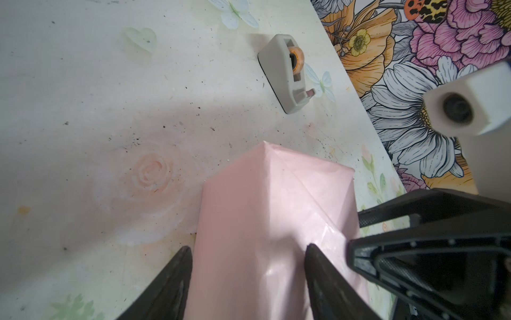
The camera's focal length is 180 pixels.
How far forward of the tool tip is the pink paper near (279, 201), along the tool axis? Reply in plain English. Around 1.4 cm forward.
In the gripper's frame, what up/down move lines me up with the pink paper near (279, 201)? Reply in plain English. Move the gripper 2.3 cm up.
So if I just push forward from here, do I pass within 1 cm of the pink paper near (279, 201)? no
